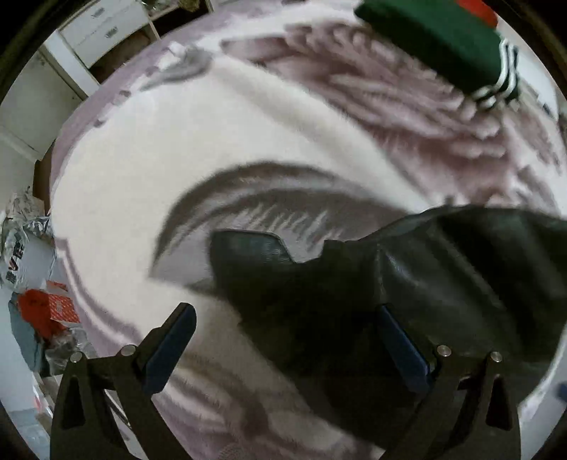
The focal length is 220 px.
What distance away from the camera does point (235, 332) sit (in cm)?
16.4

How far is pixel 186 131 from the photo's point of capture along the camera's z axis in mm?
216

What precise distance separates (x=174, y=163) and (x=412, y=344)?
0.251 m

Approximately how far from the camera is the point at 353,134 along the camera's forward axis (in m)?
0.202

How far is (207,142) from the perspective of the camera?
210 mm

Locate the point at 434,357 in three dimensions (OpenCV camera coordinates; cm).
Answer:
(6.2, 4.7, 6.0)

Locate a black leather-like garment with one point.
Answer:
[407, 283]

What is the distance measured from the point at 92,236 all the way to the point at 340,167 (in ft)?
0.960

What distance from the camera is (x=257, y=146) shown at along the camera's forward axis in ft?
0.667

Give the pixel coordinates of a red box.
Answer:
[63,309]

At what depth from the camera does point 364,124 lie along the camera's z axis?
8.13 inches

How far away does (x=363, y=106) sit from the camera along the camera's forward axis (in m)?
0.213

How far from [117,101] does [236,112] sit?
0.289 m

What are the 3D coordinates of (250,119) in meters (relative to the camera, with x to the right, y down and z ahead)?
(-0.032, -0.134, 0.214)

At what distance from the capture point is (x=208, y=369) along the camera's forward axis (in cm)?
16.0

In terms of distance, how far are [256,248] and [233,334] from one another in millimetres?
75
